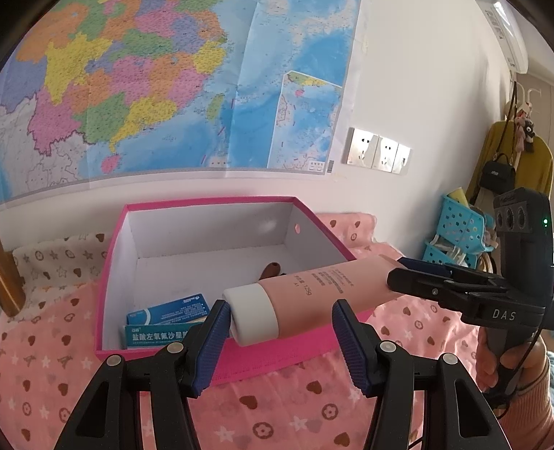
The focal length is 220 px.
the brown handle at (272, 270)/the pink box at (281, 358) closer to camera:
The pink box.
extra camera distance the spot at pixel (303, 207) compared to the white cap at (251, 314):
0.263 m.
distance from camera to the pink tube at (325, 289):
0.135 m.
additional distance the spot at pixel (445, 194) beyond the spot at pixel (355, 184):
0.226 m.
measured depth of the spot at pixel (229, 290):
0.125 m.
the spot at pixel (242, 270) z distance from camera:
0.366 m.
